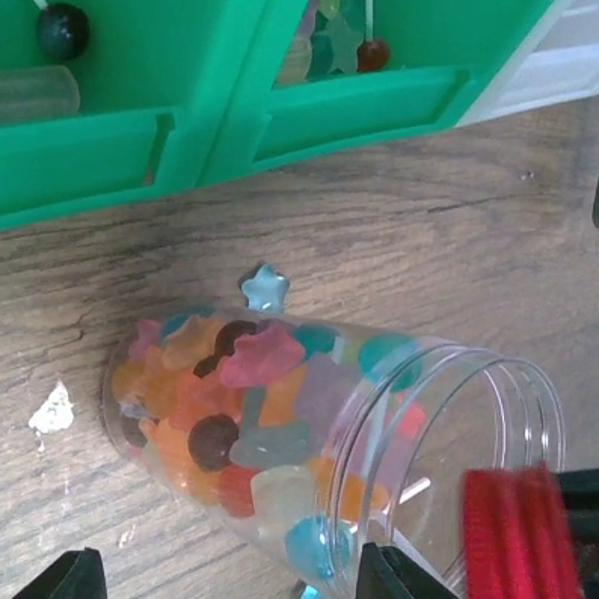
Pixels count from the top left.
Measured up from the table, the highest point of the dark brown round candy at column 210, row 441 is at 3 inches.
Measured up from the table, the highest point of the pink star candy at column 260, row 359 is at 3 inches.
